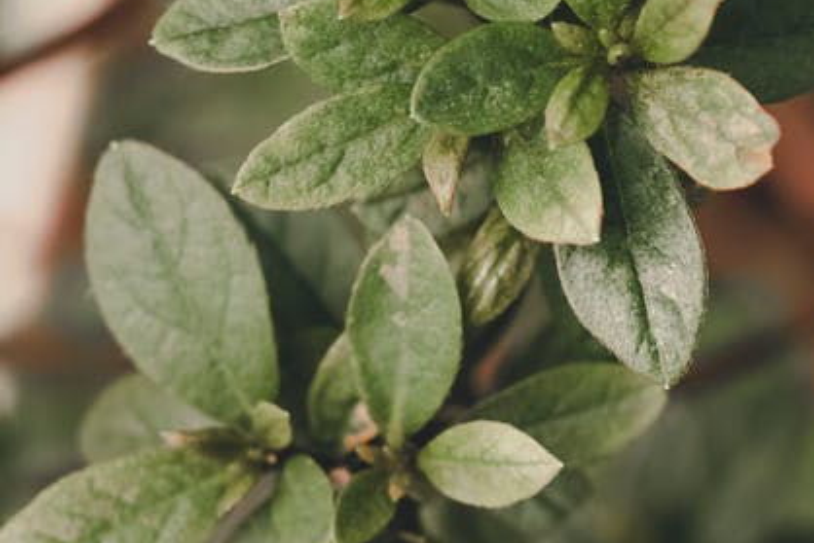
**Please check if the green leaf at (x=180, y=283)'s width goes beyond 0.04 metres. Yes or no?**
No

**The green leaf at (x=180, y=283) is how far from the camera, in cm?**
Depth: 25.2 centimetres.

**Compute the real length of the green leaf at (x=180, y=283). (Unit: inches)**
About 1.3 inches, I think.

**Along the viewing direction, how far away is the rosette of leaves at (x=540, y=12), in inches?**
Maybe 9.1 inches.

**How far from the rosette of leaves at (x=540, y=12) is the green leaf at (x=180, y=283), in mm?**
I get 53 millimetres.

